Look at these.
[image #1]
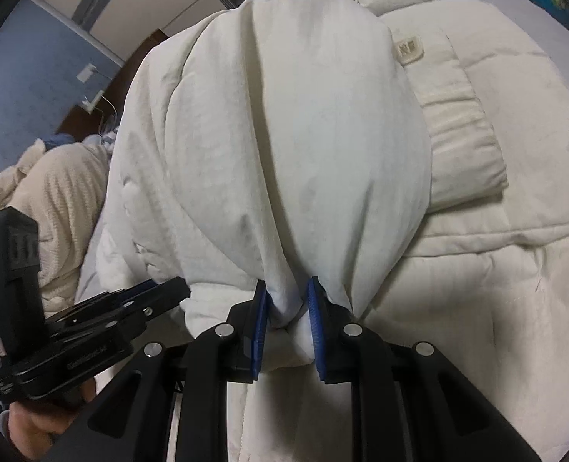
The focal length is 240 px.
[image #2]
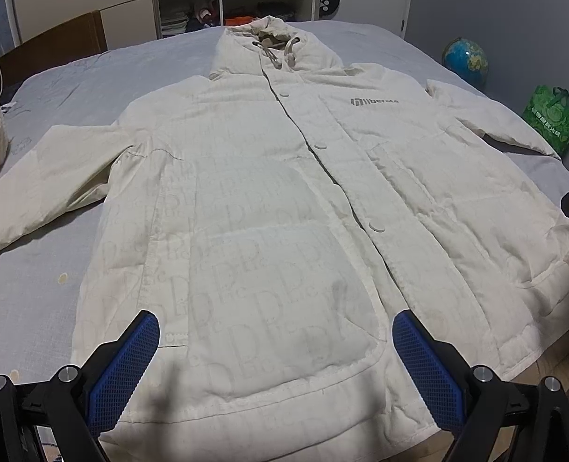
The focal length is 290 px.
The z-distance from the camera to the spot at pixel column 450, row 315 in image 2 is 6.6 in.
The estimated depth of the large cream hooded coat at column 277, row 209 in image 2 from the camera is 9.2 in.
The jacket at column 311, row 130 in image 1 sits 3.8 in from the camera.
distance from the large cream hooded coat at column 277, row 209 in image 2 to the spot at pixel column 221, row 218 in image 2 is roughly 1.8 in
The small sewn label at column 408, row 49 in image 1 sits 3.7 in from the camera.
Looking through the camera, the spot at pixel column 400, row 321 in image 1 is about 3.8 in away.
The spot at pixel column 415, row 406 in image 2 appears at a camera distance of 5.4 in.
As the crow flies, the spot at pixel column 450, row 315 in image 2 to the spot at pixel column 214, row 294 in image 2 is 6.2 in.
